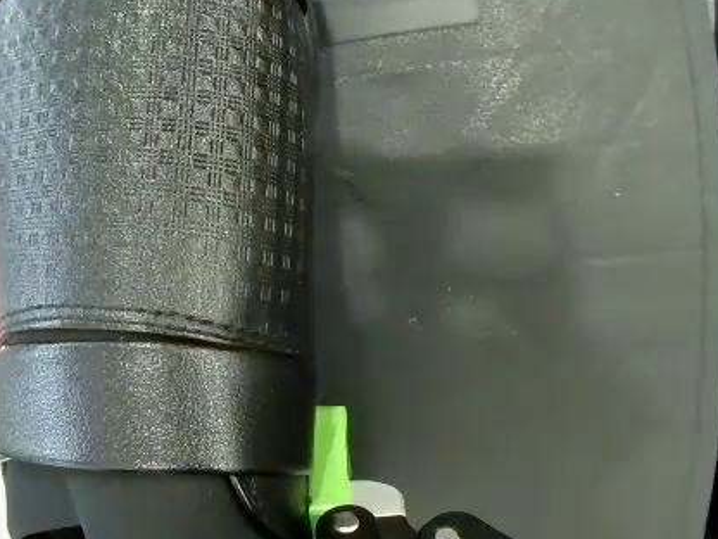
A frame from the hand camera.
Query: From the camera's point of view, is the stand at pixel (523, 199) or the shoe at pixel (145, 147) farther away?
Result: stand
Query: What distance separates pixel (699, 363) from the camera (mm)? No need to be exact.
Result: 188
Query: Which is farther out, pixel (365, 132) or pixel (109, 123)?
Result: pixel (365, 132)
Query: Depth estimate for pixel (705, 145), please. Answer in mm. No need to be exact.
Result: 172
Query: What depth does the camera see pixel (444, 507) at (mm)? No need to be exact.
Result: 216
Query: does pixel (392, 443) sit closer to the lens than pixel (708, 142) does
(yes/no)
Result: no
